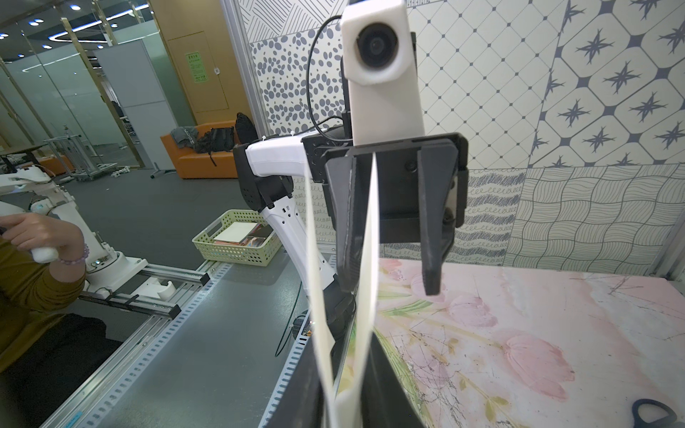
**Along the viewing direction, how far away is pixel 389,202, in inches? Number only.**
6.6

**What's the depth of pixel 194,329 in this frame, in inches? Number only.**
25.3

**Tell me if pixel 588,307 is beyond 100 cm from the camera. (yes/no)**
no

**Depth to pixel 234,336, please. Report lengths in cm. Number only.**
61.0

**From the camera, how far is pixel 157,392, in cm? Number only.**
52.3

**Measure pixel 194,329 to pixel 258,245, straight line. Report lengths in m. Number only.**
0.284

